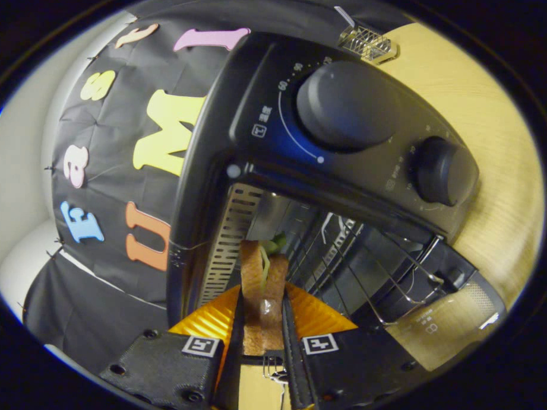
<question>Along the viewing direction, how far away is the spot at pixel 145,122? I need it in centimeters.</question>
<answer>56.4</answer>
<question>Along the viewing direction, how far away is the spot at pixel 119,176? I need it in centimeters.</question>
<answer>62.7</answer>
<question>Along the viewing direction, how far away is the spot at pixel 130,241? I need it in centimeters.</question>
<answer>69.3</answer>
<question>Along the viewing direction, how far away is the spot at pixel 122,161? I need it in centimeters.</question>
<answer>60.9</answer>
